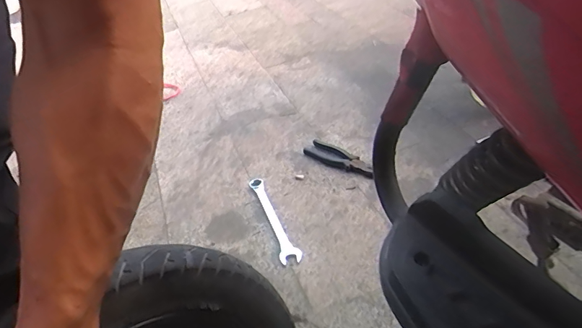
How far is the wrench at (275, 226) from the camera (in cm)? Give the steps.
Opposite edges: (262, 179), (296, 261)
True size across the line of sight ≈ 18.1 cm
Size in pixels = √((296 − 262)² + (261 − 179)²) = 89 px
Focal length ≈ 410 px
Depth = focal length × true size ÷ size in pixels = 410 × 18.1 ÷ 89 = 83.4 cm
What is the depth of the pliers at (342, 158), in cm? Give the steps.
Opposite edges: (303, 148), (373, 176)
True size across the line of sight ≈ 17.4 cm
Size in pixels = √((373 − 303)² + (176 − 148)²) = 75 px
Depth = focal length × true size ÷ size in pixels = 410 × 17.4 ÷ 75 = 95.1 cm
